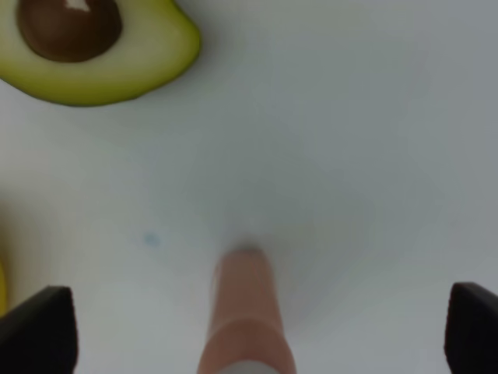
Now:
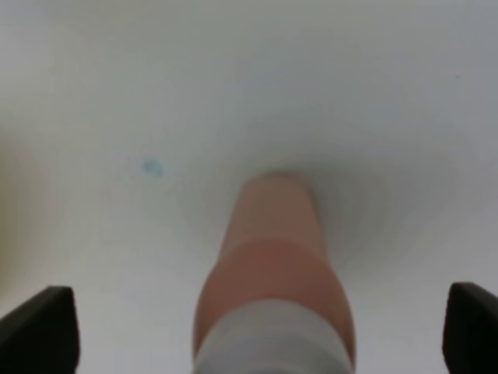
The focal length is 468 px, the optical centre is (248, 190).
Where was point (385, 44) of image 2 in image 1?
[329, 160]
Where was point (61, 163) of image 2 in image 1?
[80, 234]
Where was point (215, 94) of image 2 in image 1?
[204, 188]
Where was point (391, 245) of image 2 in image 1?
[329, 305]
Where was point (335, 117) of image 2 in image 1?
[292, 209]
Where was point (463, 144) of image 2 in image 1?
[382, 233]
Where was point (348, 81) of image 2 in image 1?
[302, 184]
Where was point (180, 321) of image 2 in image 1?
[166, 359]
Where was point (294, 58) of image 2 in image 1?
[264, 165]
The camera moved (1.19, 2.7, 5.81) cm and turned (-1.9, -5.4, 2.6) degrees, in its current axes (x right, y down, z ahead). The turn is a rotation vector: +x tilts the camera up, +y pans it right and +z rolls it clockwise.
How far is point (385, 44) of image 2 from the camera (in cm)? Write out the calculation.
Same point in image 1: (329, 160)
Lens distortion: small
Corrected for the turn = (329, 160) rotated by (1.9, 5.4, -2.6) degrees = (374, 139)
Shift in y = 139 - 44 = 95 px
Pixels from centre = 139 - 190 = -51 px
Depth = (focal length * move down - pixels from centre * move ahead) / shift = (468 * 2.7 - (-51) * 5.81) / 95 = (1263.6 - (-296.31)) / 95 = 1559.91 / 95 = 16.4 cm
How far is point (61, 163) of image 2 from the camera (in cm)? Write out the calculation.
Same point in image 1: (80, 234)
Lens distortion: small
Corrected for the turn = (80, 234) rotated by (1.9, 5.4, -2.6) degrees = (130, 224)
Shift in x = 130 - 61 = 69 px
Pixels from centre = 130 - 248 = -118 px
Depth = (focal length * move right - pixels from centre * move ahead) / shift = (468 * 1.19 - (-118) * 5.81) / 69 = (556.92 - (-685.58)) / 69 = 1242.5 / 69 = 18.0 cm
